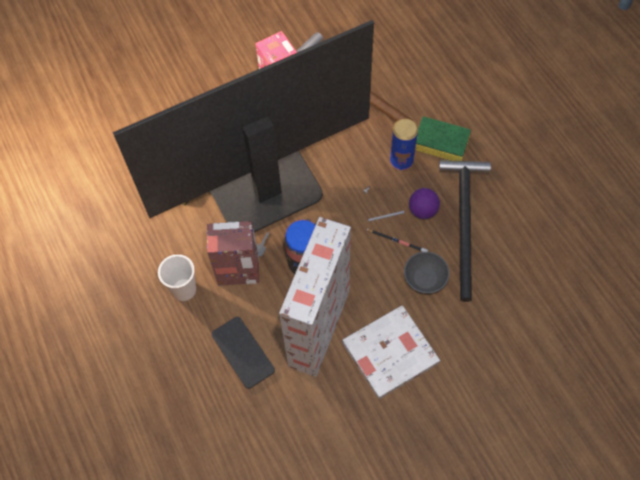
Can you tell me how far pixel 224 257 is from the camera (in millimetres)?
1732

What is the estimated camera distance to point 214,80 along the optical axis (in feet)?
6.841

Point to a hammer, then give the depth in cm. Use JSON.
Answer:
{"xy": [465, 217], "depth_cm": 188.6}

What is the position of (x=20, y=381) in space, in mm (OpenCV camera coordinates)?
(-602, 284, 1776)

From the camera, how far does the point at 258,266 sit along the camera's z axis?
1.859 metres

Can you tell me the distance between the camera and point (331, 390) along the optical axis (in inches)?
69.09

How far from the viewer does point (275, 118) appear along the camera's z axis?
172.9cm

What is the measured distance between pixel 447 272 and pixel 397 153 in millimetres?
283

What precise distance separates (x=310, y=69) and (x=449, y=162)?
0.449 metres

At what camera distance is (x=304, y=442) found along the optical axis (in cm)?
171.1

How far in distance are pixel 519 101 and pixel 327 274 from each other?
2.550ft

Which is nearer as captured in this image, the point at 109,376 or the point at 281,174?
the point at 109,376

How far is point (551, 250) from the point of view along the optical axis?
73.89 inches

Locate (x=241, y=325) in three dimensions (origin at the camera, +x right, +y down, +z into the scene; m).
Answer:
(-0.161, 0.175, 1.809)

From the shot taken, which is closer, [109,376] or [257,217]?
[109,376]

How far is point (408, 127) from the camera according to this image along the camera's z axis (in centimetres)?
185.9

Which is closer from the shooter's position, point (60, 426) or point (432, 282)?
point (60, 426)

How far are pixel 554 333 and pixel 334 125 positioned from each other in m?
0.624
